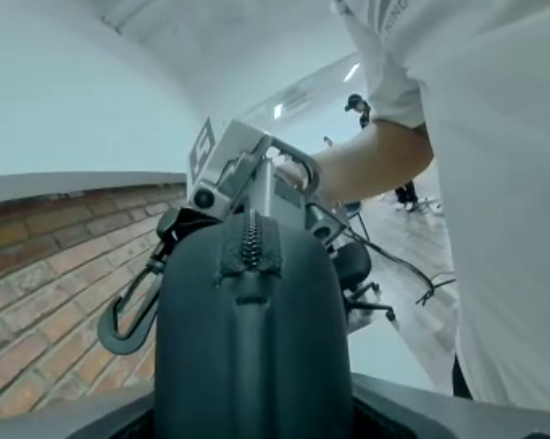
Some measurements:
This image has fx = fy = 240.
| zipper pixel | [250, 246] |
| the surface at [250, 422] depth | 5 centimetres |
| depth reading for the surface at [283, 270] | 8 centimetres |
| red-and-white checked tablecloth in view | No |
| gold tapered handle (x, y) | Not in view |
